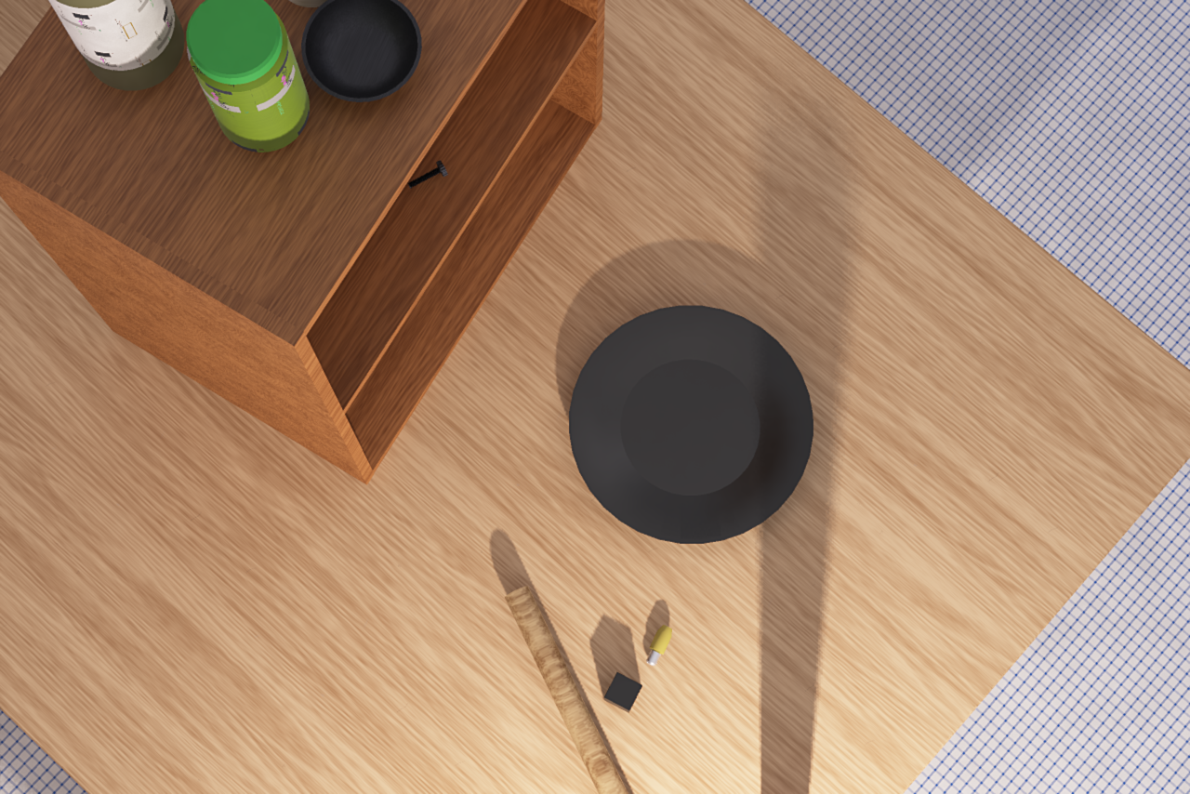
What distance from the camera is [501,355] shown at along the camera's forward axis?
207.3cm

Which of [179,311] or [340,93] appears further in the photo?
[179,311]

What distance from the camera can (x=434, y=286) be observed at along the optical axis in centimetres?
207.6

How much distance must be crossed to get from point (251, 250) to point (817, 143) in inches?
30.21

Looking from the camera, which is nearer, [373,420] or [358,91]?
[358,91]

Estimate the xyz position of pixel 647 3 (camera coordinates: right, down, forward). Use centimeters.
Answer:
(5.4, -40.4, 216.0)

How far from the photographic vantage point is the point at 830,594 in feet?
6.630

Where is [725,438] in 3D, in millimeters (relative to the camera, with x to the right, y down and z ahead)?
(127, 40, 2051)

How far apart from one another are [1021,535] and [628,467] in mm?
385

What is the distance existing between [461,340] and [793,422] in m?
0.335

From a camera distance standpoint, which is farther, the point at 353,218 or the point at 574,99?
the point at 574,99

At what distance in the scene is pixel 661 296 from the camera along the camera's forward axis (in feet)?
6.851

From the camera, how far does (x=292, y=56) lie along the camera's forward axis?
146.9 centimetres

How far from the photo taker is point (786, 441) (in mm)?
2041

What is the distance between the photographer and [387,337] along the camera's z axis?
1.796m

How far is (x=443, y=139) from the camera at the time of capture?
6.027 feet

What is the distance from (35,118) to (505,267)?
24.48 inches
